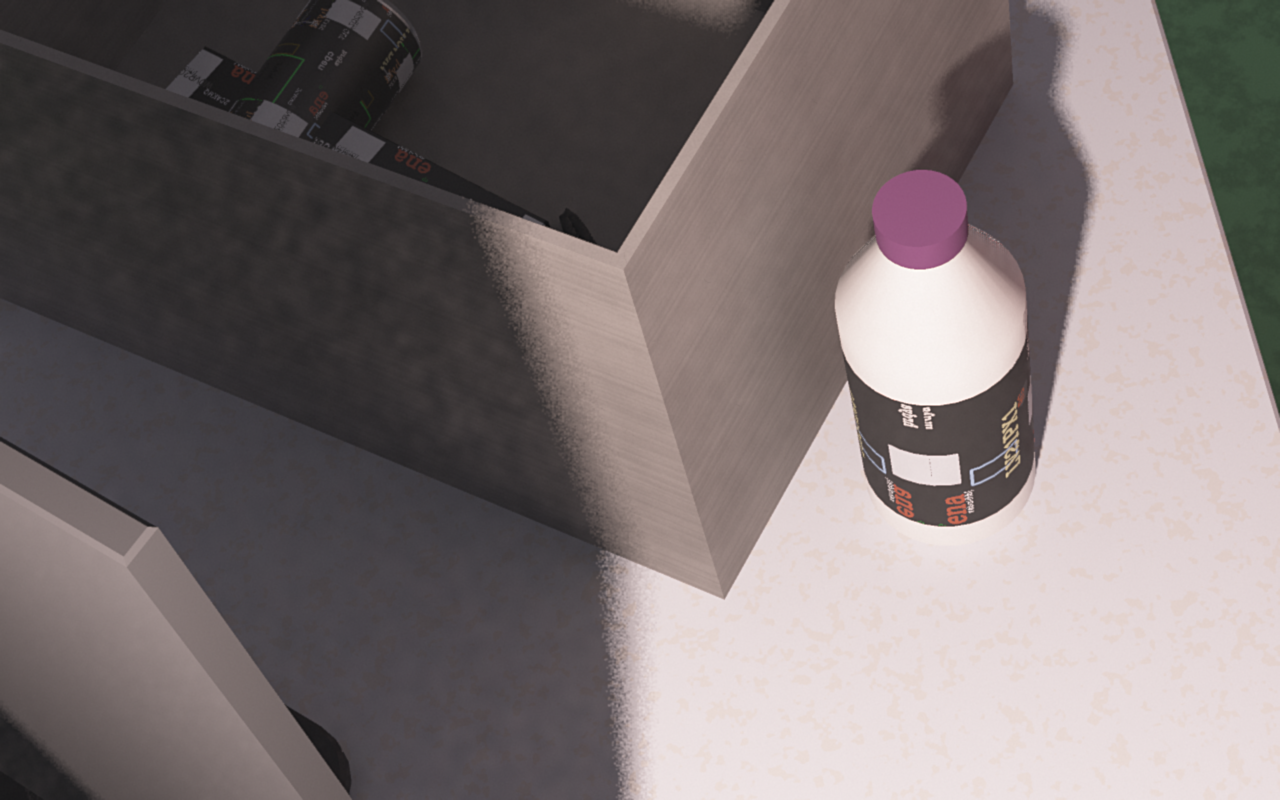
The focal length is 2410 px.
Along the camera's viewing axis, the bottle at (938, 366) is 0.79 m out.
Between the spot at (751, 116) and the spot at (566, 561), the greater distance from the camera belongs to the spot at (566, 561).
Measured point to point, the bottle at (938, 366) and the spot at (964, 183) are 0.20 m apart.
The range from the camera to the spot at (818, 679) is 0.87 m.
